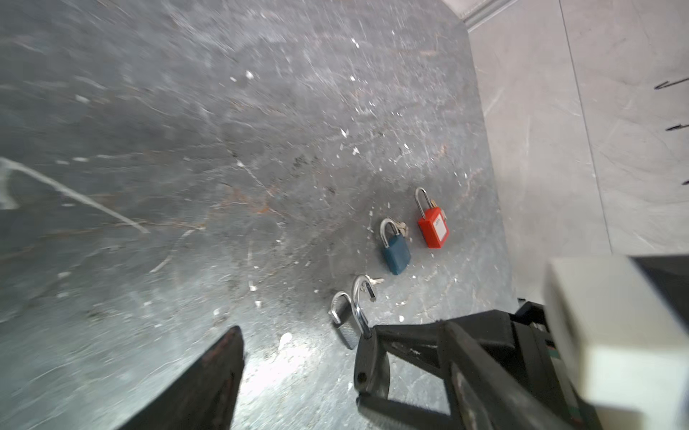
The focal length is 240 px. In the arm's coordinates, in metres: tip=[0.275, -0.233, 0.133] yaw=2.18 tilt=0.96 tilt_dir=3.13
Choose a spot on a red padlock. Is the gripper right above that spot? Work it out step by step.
Red padlock: at (431, 223)
Spot straight below the gripper: (240, 310)
Gap right in the image ~ 0.250 m
Gap up in the image ~ 0.090 m
Image right, in the arm's axes = (cos(yaw), sin(yaw)) = (cos(2.18), sin(2.18)) = (-0.572, 0.820)
Image up, in the arm's axes = (-sin(yaw), cos(yaw)) = (-0.820, -0.572)
Move = gap right * image right + gap up * image up = 0.250 * (-0.572, 0.820) + 0.090 * (-0.820, -0.572) = (-0.217, 0.154) m
New position = tip + move = (0.275, -0.233) + (-0.217, 0.154) = (0.058, -0.079) m
Length of the move = sqrt((-0.217)**2 + 0.154**2) = 0.266 m
Lined up (within 0.02 m)? 0.266 >= 0.02, so no
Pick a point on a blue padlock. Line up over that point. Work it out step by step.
Blue padlock: at (395, 251)
Spot straight below the gripper: (240, 310)
Gap right in the image ~ 0.173 m
Gap up in the image ~ 0.049 m
Image right, in the arm's axes = (cos(yaw), sin(yaw)) = (cos(2.18), sin(2.18)) = (-0.572, 0.820)
Image up, in the arm's axes = (-sin(yaw), cos(yaw)) = (-0.820, -0.572)
Move = gap right * image right + gap up * image up = 0.173 * (-0.572, 0.820) + 0.049 * (-0.820, -0.572) = (-0.139, 0.114) m
New position = tip + move = (0.275, -0.233) + (-0.139, 0.114) = (0.136, -0.119) m
Length of the move = sqrt((-0.139)**2 + 0.114**2) = 0.180 m
Lined up before moving (within 0.02 m)? 0.180 >= 0.02, so no
